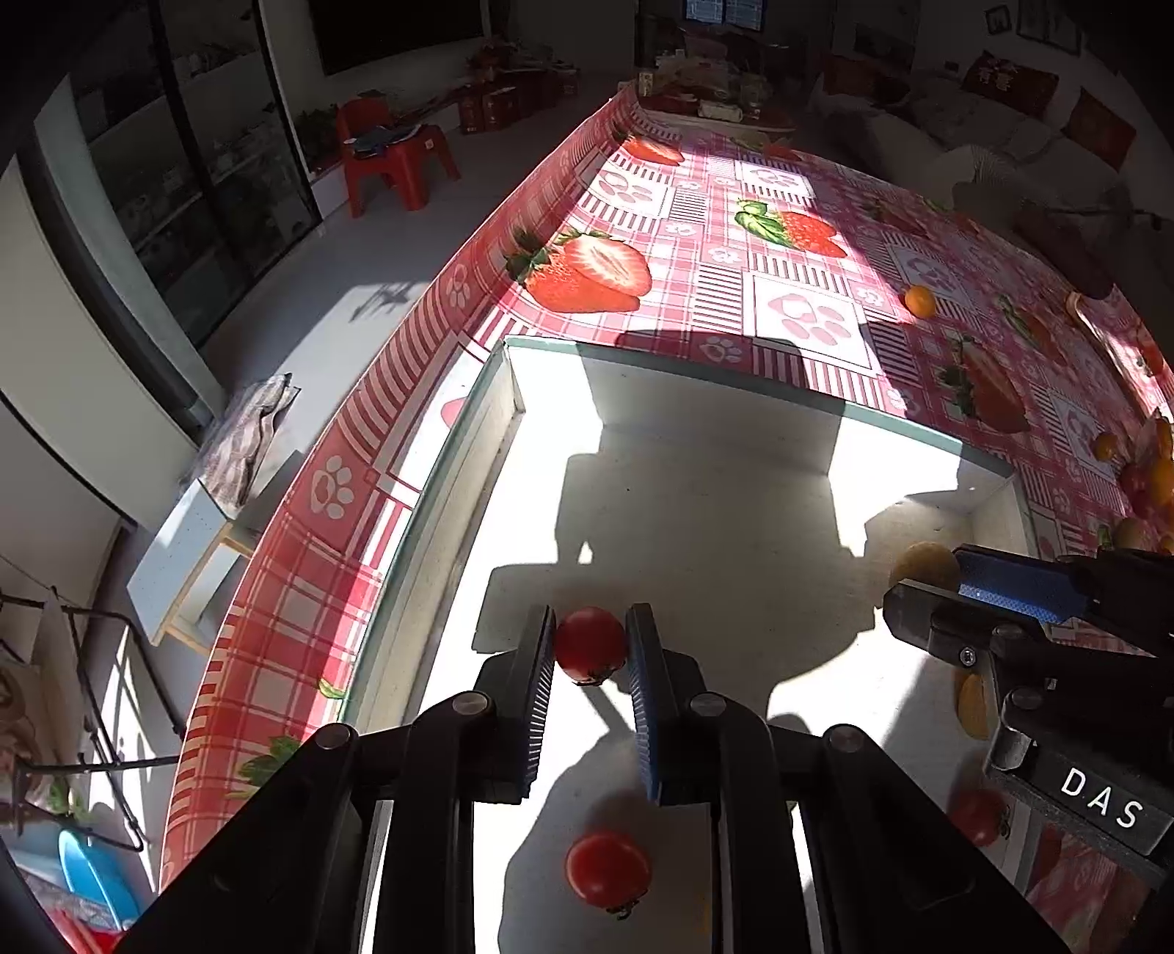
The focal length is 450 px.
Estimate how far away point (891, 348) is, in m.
0.200
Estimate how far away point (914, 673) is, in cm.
11.7
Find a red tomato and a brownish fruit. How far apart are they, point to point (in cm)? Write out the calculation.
Red tomato: pixel (588, 641), depth ~ 11.2 cm
Brownish fruit: pixel (927, 561), depth ~ 11.6 cm
Difference in the image plane ~ 11.0 cm
Depth difference = 11.6 - 11.2 = 0.4 cm
Distance = sqrt(difference in the image plane**2 + depth difference**2) = sqrt(11.0**2 + 0.4**2) = 11.0 cm
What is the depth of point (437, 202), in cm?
147.2
